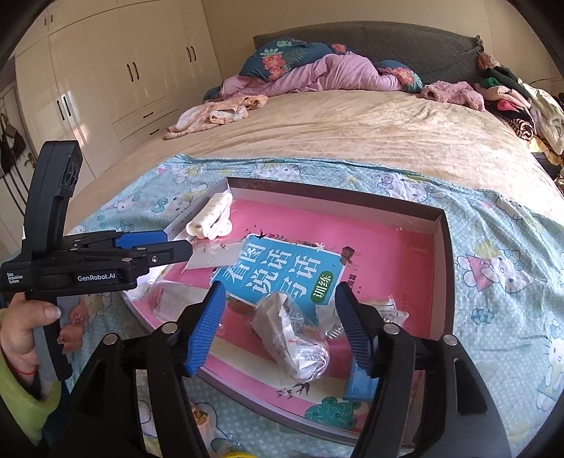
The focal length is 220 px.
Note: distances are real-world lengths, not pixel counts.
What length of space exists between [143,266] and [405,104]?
103.7 centimetres

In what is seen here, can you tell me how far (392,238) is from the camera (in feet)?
0.713

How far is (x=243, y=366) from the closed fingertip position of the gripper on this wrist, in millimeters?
79

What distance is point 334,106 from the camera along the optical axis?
2.412ft

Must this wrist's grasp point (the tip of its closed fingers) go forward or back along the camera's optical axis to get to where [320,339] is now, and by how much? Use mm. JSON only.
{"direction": "forward", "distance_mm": 21}

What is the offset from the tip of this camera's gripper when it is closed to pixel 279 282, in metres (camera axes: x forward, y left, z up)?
(0.073, 0.002, -0.012)

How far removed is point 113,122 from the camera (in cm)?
137.4

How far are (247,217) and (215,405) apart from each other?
228mm

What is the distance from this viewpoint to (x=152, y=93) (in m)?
1.600

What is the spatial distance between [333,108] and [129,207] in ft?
2.468

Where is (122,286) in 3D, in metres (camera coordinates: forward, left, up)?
(0.110, 0.102, -0.036)

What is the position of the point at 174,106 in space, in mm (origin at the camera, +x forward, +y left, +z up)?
(1902, 1169, 1386)

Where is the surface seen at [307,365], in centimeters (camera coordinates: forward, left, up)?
(12.0, -1.8, -8.6)

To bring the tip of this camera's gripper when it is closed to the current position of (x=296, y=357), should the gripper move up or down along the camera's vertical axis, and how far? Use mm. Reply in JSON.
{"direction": "down", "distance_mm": 45}

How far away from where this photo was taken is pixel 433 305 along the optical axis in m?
0.149

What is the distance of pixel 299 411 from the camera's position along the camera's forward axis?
114mm

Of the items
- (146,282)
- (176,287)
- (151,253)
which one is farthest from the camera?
(146,282)

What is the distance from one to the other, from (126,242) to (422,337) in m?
0.288

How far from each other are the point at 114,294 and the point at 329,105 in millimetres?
921

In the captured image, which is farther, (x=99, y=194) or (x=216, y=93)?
(x=216, y=93)

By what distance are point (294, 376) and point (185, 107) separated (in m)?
2.685

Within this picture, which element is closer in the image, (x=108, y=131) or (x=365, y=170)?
(x=365, y=170)

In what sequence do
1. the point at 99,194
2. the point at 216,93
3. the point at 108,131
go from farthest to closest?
1. the point at 108,131
2. the point at 216,93
3. the point at 99,194

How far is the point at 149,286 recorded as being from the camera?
8.85 inches

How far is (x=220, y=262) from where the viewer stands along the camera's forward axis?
0.734ft

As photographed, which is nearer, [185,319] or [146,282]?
[185,319]

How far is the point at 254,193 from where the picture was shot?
0.307 m
